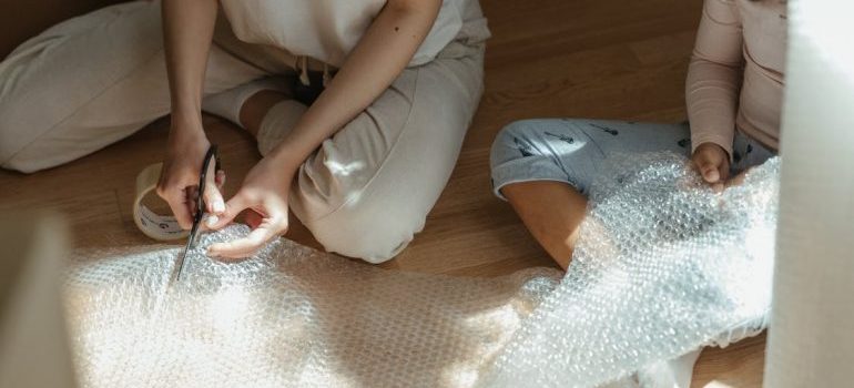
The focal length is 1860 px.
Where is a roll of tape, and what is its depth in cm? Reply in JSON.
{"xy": [148, 215], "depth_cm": 258.4}
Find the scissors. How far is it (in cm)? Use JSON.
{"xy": [197, 210], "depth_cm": 243.0}
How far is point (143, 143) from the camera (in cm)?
279.4
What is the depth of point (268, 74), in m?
2.778
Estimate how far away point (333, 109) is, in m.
2.518
